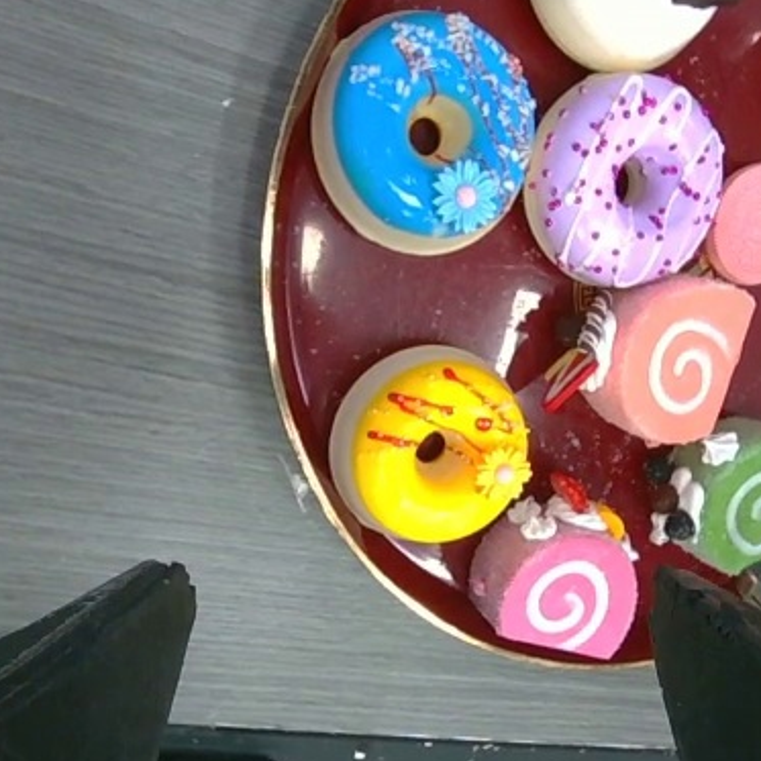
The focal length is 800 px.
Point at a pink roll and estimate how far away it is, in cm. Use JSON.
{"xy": [560, 586], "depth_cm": 28.9}
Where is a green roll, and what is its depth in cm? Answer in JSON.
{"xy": [755, 496], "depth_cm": 30.5}
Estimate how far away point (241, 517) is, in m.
0.28
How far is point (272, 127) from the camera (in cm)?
24.8
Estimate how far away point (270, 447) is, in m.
0.28
